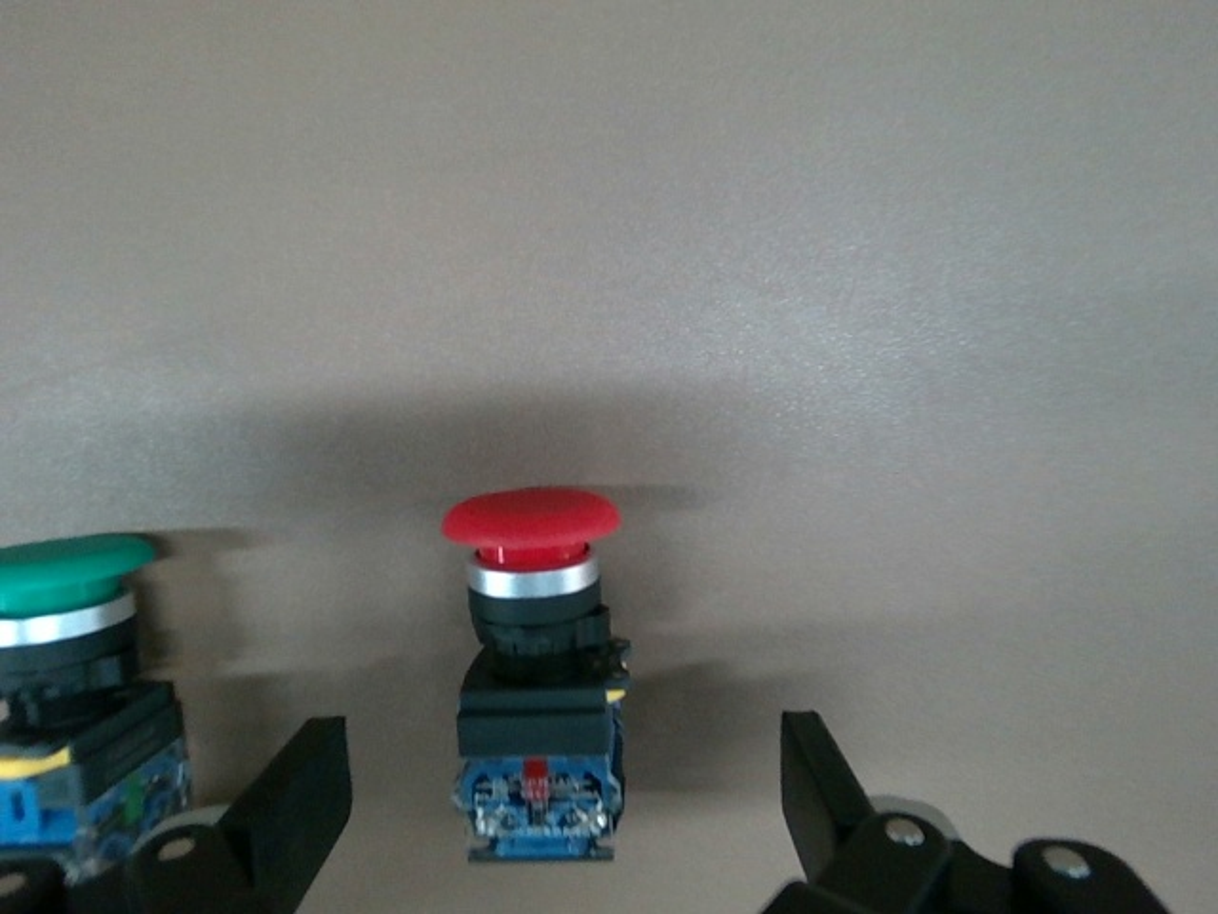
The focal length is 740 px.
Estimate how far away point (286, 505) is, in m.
0.18
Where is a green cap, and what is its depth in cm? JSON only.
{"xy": [58, 576], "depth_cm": 15.8}
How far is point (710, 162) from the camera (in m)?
0.17
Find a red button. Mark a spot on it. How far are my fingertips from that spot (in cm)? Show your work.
Where the fingertips would meet: at (564, 728), depth ≈ 16.4 cm
Red button: at (522, 528), depth ≈ 15.5 cm
Forward = object depth - fingertip depth = 15.5 - 16.4 = -0.9 cm
Right of the fingertips ≈ -0.8 cm
Down from the fingertips ≈ -4.5 cm
Distance = √(forward² + right² + down²) = √((-0.9)² + (-0.8)² + (-4.5)²) = 4.7 cm
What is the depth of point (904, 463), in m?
0.18
